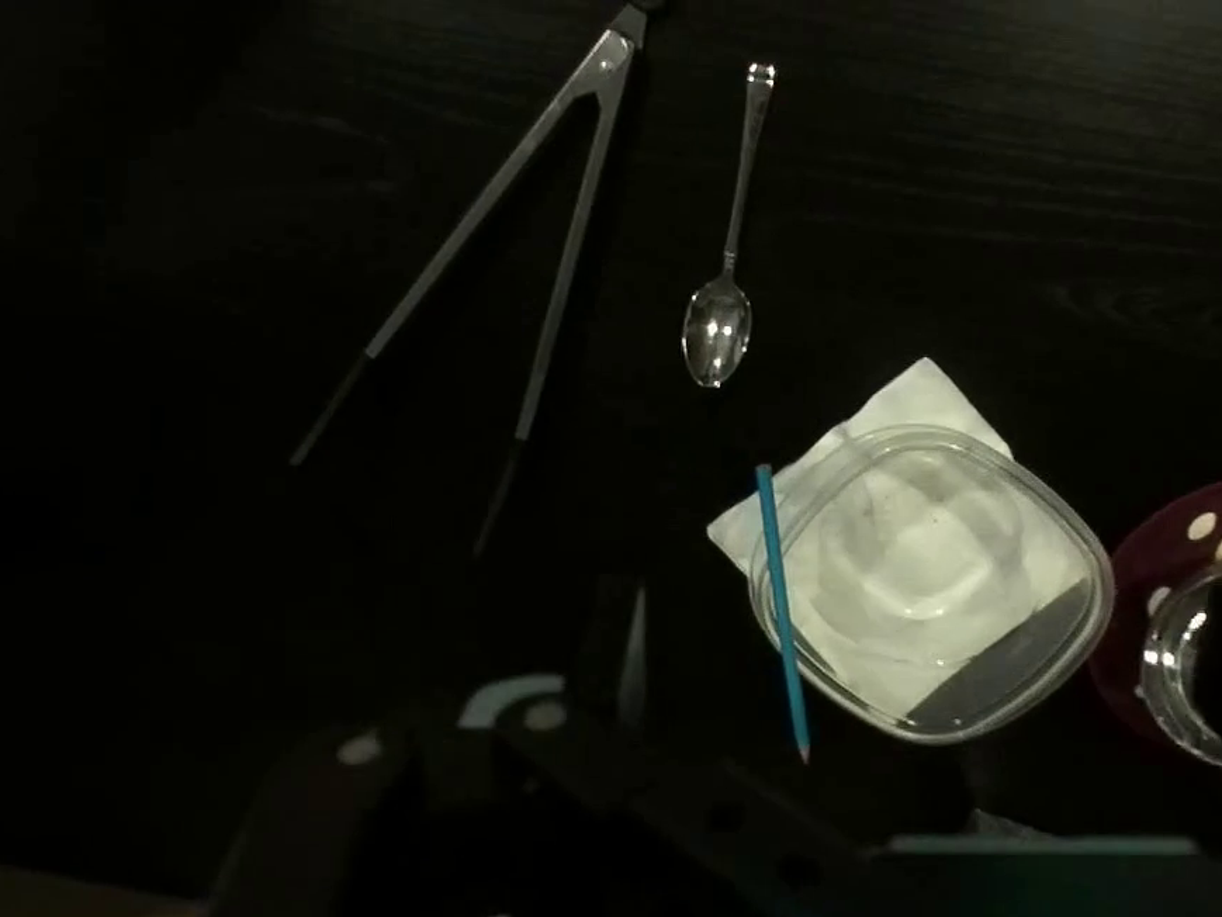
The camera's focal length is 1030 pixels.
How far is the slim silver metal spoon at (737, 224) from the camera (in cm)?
51.8
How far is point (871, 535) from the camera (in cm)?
59.2
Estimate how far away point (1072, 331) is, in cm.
54.0
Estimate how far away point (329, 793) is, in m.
0.10
